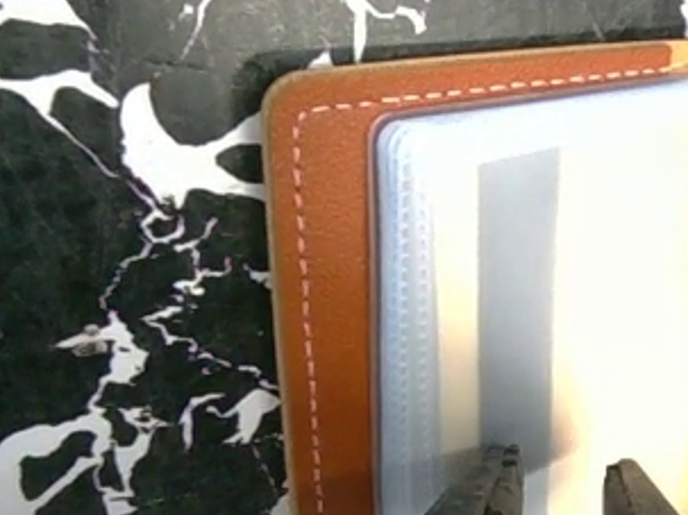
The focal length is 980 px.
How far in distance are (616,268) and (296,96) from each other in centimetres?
5.6

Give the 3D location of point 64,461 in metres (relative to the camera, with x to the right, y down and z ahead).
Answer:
(-0.034, 0.026, 0.131)

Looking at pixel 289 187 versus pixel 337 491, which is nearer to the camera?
pixel 289 187

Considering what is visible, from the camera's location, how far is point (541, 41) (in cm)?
13.1

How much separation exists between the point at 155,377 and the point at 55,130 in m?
0.034

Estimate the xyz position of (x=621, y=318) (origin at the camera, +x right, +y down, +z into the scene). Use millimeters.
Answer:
(43, 9, 148)

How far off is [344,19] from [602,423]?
0.077 metres

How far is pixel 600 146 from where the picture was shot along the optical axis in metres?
0.134

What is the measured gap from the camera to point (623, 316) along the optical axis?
0.148 meters

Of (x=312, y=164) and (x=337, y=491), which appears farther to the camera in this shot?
(x=337, y=491)

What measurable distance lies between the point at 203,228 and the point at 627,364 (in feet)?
0.230

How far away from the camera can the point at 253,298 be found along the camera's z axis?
13.1 cm

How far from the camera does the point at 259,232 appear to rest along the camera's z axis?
12.8cm

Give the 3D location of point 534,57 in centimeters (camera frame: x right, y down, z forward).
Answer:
(2.5, -2.6, 12.9)

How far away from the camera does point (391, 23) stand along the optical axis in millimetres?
122

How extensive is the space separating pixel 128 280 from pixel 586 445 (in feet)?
0.253

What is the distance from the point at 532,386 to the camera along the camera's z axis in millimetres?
146

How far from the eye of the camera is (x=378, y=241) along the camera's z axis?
128mm

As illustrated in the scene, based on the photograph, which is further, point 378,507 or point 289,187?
point 378,507

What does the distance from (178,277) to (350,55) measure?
0.111ft

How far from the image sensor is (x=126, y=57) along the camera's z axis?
114 millimetres
